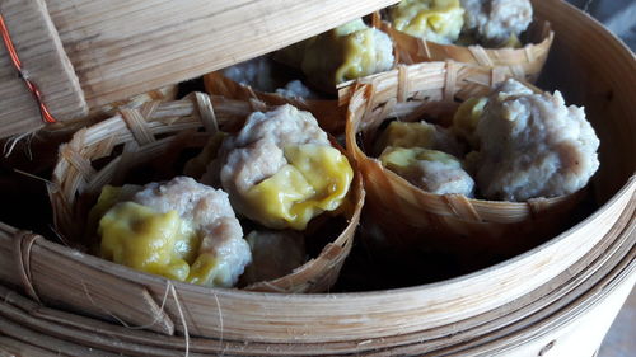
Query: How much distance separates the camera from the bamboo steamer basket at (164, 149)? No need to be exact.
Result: ~33 cm
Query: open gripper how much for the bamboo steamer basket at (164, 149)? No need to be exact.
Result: ~9 cm
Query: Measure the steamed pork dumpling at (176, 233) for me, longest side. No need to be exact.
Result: ~4 cm
